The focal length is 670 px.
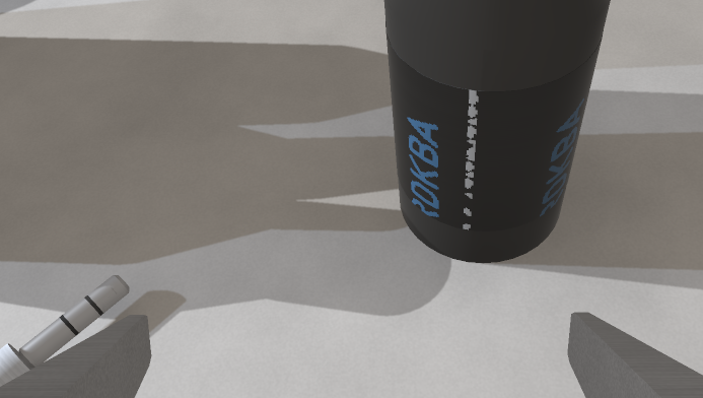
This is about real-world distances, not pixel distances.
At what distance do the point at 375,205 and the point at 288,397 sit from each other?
0.06m

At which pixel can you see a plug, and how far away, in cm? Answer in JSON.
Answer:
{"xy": [34, 349], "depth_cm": 16.8}

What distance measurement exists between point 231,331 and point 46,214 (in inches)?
2.97

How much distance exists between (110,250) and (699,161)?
0.17 m

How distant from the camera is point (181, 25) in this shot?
259 mm

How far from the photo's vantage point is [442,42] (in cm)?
12.6

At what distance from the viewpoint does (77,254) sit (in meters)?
0.20

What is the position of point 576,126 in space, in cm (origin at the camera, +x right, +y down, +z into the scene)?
(5.1, -1.7, 15.1)

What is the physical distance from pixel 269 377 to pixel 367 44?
0.13 meters

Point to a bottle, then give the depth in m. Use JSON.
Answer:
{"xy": [489, 96], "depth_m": 0.132}

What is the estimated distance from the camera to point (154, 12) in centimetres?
26.6

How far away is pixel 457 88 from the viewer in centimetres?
13.3

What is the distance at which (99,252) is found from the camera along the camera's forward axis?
195mm

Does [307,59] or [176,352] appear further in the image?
[307,59]

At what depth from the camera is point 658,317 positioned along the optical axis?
16.4 cm

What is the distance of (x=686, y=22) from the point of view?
0.23 meters

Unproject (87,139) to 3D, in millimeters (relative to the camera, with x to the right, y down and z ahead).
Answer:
(-87, -20, 225)
